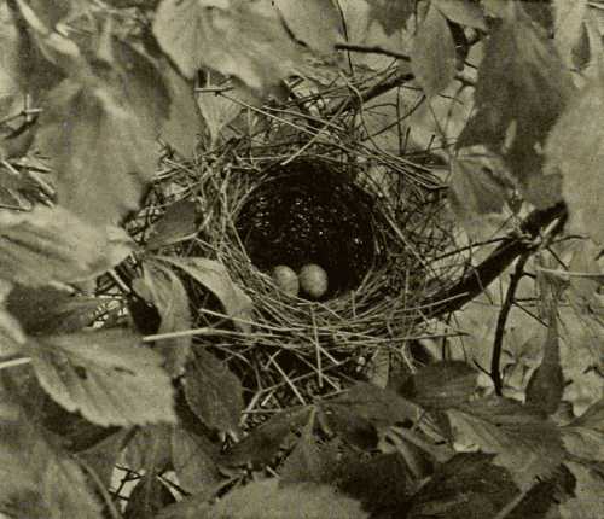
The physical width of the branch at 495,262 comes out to 1.0 cm.
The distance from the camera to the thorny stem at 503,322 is 65.5 cm.
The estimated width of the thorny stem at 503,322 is 0.4 cm.
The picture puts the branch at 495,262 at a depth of 68.1 cm.
